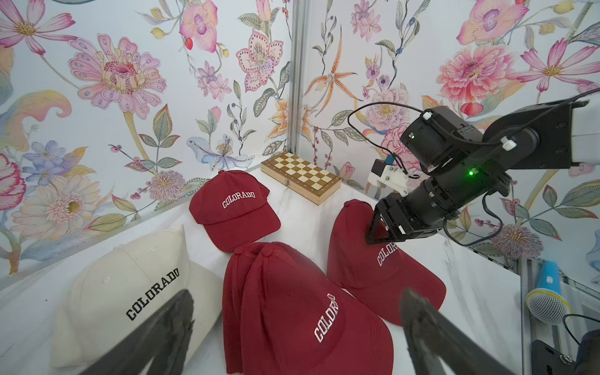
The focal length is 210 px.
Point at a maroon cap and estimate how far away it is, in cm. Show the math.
Location: (376, 271)
Opposite edges: (352, 293), (399, 248)
Apparent size = √((399 − 352)² + (293 − 248)²) = 65 px
True size ≈ 11.3 cm
Depth = focal length × true size ÷ apparent size = 210 × 11.3 ÷ 65 = 36.5 cm
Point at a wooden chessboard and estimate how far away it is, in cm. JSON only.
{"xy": [307, 178], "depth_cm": 63.4}
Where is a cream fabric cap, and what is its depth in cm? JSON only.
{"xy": [134, 279], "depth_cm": 30.5}
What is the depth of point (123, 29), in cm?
39.8
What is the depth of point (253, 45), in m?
0.599
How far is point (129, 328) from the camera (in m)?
0.302
